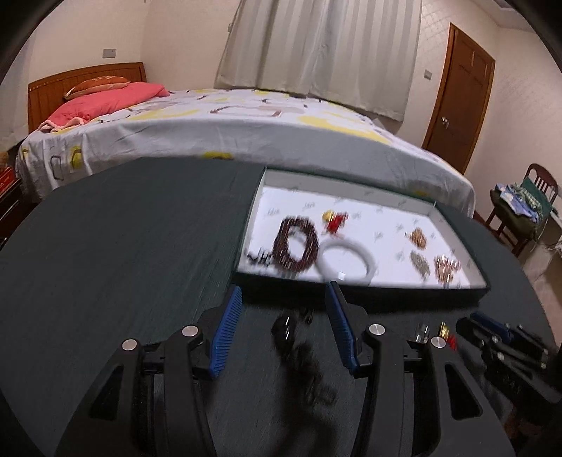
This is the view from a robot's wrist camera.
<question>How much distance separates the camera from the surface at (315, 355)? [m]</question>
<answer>0.15 m</answer>
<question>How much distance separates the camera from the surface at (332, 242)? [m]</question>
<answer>0.25 m</answer>
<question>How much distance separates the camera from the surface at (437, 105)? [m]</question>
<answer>1.44 m</answer>
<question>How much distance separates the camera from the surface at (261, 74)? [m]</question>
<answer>1.39 m</answer>
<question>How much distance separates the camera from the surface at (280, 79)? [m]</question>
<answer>1.42 m</answer>
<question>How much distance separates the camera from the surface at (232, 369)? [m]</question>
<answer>0.13 m</answer>
